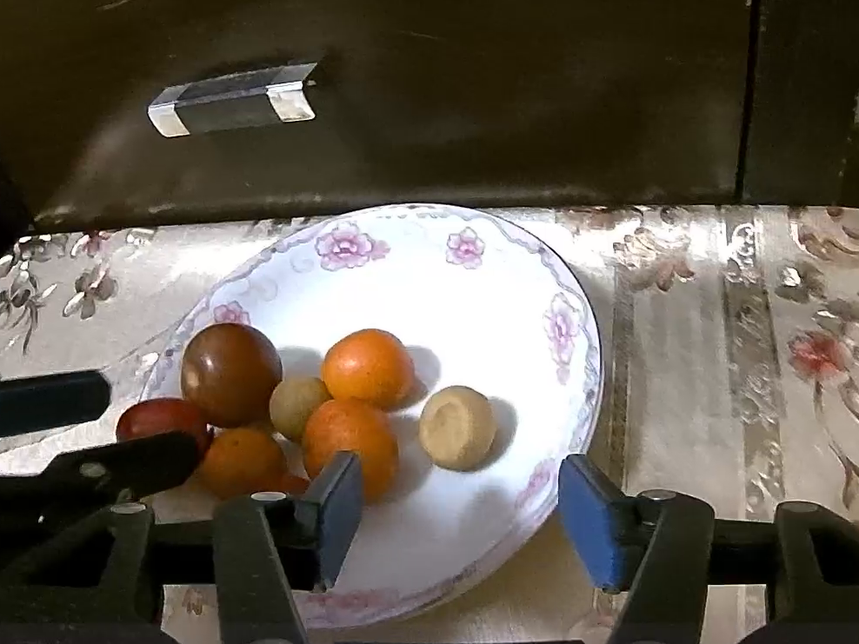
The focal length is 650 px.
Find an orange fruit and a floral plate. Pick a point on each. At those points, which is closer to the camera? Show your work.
Orange fruit: at (341, 426), depth ≈ 20.7 cm
Floral plate: at (486, 308), depth ≈ 25.9 cm
Depths: 20.7 < 25.9
Answer: orange fruit
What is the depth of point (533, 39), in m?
0.237
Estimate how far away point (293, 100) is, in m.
0.259
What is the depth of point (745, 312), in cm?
24.5
